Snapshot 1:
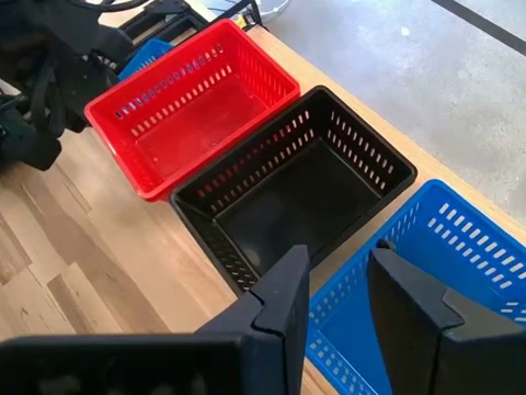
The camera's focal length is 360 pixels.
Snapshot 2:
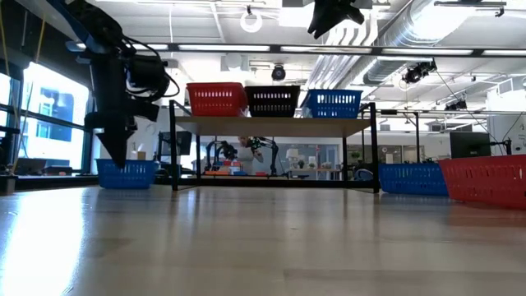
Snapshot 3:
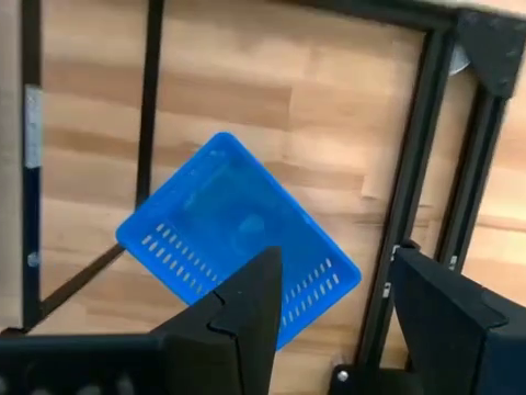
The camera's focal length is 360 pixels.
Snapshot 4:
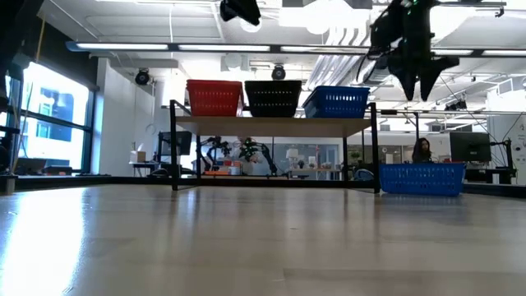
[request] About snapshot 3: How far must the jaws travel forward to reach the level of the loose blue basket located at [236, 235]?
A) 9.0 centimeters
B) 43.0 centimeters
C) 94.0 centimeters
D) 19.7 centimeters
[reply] D)
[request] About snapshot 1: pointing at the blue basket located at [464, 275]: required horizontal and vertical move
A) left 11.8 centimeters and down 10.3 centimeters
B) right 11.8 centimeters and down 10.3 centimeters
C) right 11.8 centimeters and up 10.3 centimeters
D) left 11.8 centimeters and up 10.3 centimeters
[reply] B)
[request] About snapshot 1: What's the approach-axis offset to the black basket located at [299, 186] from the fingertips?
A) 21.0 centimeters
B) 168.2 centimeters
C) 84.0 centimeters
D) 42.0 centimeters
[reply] A)
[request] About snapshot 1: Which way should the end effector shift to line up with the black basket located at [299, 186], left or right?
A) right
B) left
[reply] B)
